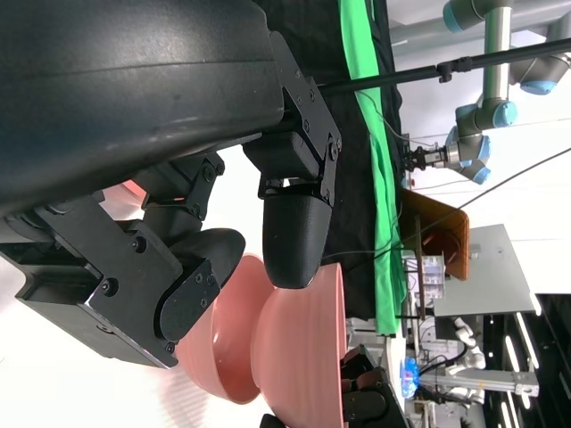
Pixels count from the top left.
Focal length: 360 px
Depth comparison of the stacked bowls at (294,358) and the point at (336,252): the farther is the point at (336,252).
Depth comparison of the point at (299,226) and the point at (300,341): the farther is the point at (300,341).
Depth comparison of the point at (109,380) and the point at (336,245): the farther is the point at (336,245).
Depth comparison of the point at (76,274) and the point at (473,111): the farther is the point at (473,111).
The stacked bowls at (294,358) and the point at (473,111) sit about 53.8 inches from each other.
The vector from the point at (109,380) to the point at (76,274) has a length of 7.3 inches.
